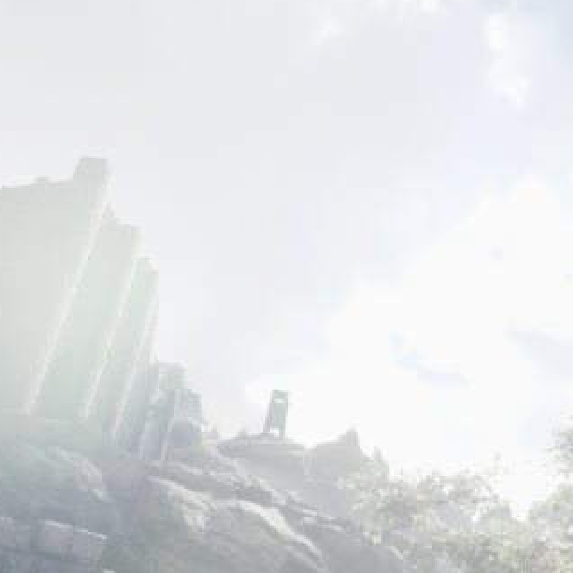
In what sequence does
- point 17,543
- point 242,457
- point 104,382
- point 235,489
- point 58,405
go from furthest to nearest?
1. point 242,457
2. point 104,382
3. point 58,405
4. point 235,489
5. point 17,543

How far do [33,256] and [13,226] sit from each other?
6.56 feet

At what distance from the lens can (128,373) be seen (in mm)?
30713

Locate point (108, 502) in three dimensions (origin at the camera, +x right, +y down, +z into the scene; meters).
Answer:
(-5.18, 6.25, 15.84)

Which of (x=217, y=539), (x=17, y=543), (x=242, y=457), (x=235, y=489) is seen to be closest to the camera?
(x=17, y=543)

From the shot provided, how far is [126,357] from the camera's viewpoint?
101 ft

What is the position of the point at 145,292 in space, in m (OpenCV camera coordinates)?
(-8.26, 0.45, 32.71)

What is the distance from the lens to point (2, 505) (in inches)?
561

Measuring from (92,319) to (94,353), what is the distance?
63.5 inches

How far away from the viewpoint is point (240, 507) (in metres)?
17.8

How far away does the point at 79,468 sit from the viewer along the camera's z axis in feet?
50.7

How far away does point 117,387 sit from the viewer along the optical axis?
3000 cm

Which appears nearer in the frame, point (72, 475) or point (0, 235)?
point (72, 475)

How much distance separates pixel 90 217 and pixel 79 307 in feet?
13.3

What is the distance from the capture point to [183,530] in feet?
50.2

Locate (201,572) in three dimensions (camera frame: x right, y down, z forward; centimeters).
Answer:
(-239, 791, 1526)

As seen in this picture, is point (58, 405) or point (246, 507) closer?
point (246, 507)

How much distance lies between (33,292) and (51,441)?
7.53 metres

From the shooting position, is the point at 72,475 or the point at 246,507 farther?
the point at 246,507

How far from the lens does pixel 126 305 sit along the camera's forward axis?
30.4 metres

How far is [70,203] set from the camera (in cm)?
2442

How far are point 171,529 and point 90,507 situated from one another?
2.31 meters

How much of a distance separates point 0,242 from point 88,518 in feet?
45.8
